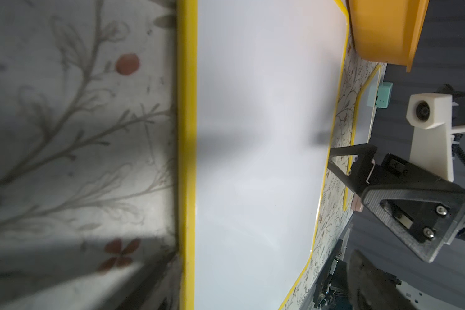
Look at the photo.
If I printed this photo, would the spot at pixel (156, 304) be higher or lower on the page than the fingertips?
lower

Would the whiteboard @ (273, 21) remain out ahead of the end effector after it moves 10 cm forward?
no

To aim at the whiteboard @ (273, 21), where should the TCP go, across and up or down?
0.6 cm right; 9.2 cm up

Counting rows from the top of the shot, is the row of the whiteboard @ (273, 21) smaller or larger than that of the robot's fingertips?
smaller

